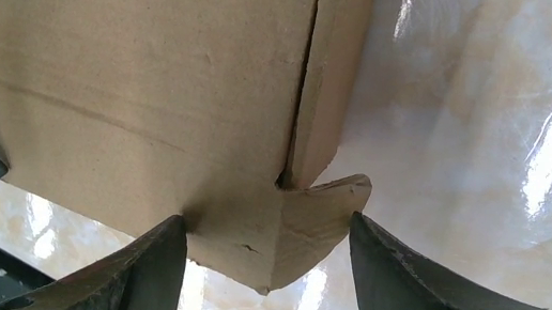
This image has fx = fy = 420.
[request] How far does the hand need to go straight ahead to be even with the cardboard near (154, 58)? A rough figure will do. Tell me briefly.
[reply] 3 cm along the approach axis.
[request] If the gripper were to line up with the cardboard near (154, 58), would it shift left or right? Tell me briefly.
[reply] Left, judging by the image.
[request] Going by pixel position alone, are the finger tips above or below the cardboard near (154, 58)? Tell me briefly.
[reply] The finger tips appear below the cardboard near (154, 58) in the shot.
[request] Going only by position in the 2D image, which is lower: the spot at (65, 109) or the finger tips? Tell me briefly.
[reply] The finger tips are lower in the 2D image.
